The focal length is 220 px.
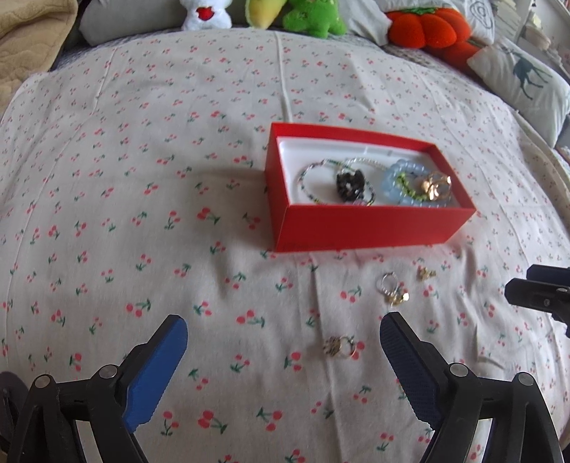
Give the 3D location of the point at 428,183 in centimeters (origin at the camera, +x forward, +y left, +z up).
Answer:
(21.8, -13.5, 5.3)

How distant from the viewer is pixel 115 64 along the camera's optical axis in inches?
12.22

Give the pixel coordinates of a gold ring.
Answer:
(340, 346)

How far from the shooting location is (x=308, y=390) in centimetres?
14.9

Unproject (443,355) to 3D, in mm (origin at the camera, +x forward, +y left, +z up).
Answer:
(171, -129, -94)

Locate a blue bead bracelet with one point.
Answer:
[392, 177]

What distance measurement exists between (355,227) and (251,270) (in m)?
0.082

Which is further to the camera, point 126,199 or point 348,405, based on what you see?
point 126,199

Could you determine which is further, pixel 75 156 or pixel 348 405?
pixel 75 156

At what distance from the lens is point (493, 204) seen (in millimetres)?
283

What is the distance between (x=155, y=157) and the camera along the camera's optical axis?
240 mm

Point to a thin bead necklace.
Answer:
(314, 171)

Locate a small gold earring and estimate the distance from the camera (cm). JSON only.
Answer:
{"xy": [425, 273], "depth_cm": 21.3}

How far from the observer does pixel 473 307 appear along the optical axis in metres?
0.198

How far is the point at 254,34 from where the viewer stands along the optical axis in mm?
378

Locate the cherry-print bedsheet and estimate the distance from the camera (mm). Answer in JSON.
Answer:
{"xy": [142, 177], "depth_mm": 222}

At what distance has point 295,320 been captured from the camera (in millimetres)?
177

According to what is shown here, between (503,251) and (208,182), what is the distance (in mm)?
341

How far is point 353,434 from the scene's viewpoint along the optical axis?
0.430 ft

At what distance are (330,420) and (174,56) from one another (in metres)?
0.505

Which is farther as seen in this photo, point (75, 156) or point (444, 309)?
point (75, 156)

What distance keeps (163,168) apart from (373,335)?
0.779ft
